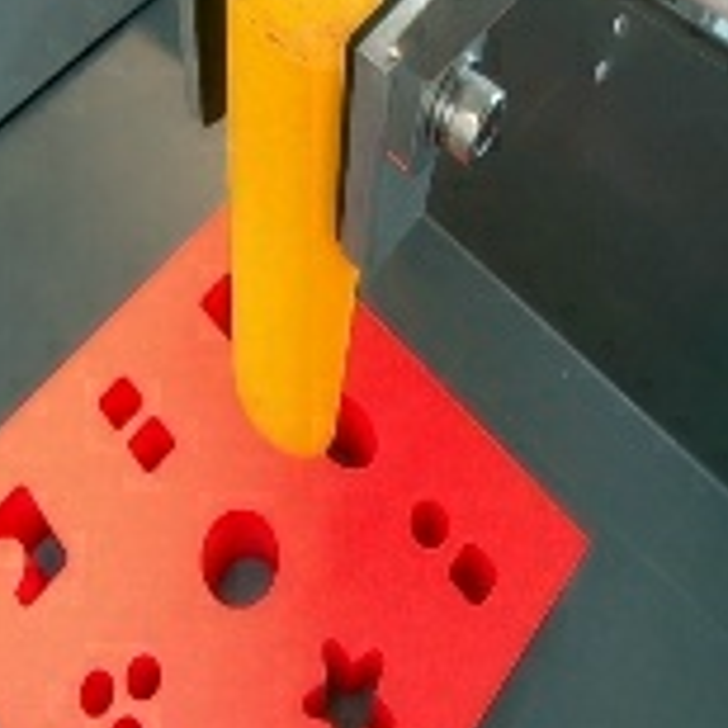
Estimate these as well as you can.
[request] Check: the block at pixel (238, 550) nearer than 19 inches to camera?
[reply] Yes
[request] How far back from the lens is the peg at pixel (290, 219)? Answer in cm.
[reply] 14.3 centimetres
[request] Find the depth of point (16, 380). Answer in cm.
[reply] 41.4 centimetres
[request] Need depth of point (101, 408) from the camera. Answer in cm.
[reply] 36.0 centimetres
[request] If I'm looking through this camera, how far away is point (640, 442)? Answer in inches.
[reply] 16.9 inches
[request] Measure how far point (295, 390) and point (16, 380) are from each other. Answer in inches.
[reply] 11.8 inches
